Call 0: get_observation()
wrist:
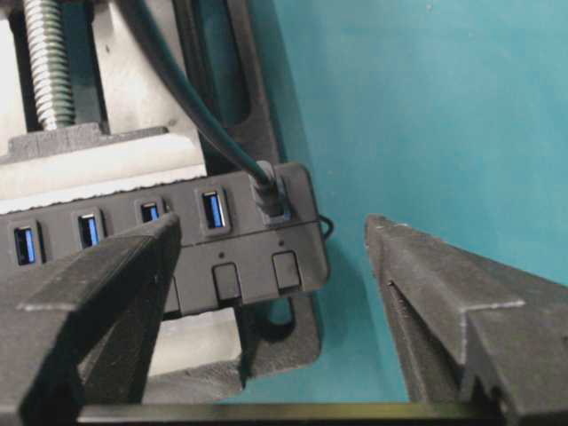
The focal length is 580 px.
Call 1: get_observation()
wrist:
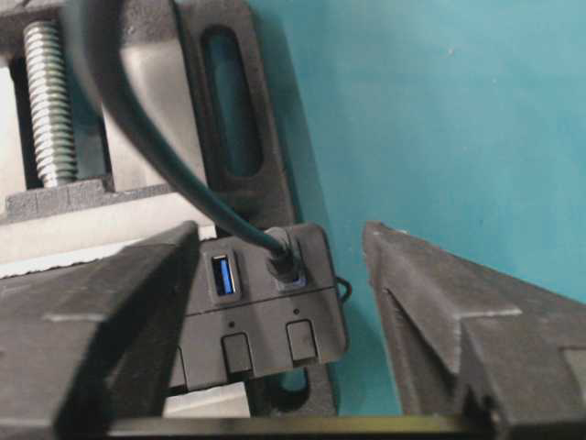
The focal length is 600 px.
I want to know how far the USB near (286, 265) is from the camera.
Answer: Approximately 16.6 centimetres.
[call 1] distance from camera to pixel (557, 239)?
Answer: Somewhere near 25.1 centimetres.
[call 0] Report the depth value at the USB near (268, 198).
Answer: About 17.2 centimetres from the camera.
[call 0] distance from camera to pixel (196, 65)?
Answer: That's 24.6 centimetres.
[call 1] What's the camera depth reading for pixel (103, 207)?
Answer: That's 19.1 centimetres.
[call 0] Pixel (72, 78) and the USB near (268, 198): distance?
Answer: About 13.7 centimetres apart.
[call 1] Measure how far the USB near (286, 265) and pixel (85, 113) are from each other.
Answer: Around 13.6 centimetres, point to point.
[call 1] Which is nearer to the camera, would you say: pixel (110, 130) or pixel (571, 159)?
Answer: Closer: pixel (110, 130)
